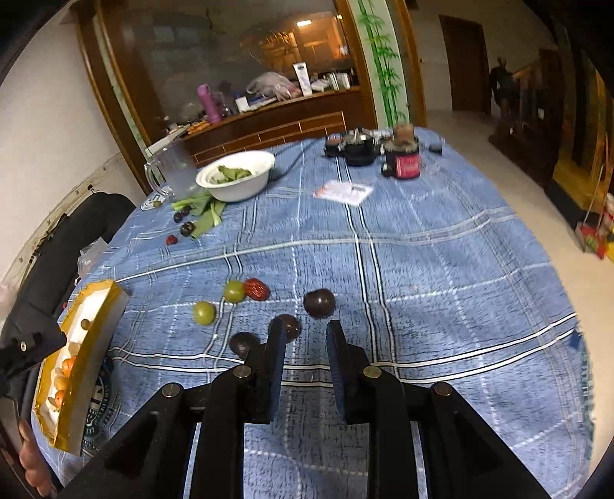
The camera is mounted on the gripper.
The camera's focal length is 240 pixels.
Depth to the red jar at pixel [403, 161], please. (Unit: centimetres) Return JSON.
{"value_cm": 31.5}
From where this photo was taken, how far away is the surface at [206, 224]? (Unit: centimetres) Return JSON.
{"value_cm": 38.7}
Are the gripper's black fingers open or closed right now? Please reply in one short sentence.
The gripper is open.
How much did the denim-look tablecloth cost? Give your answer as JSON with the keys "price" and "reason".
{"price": null, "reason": "I can't tell what the tablecloth cost from a photo."}
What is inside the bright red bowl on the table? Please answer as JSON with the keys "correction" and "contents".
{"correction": "The bowl is white, not bright red.", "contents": "something green and leafy"}
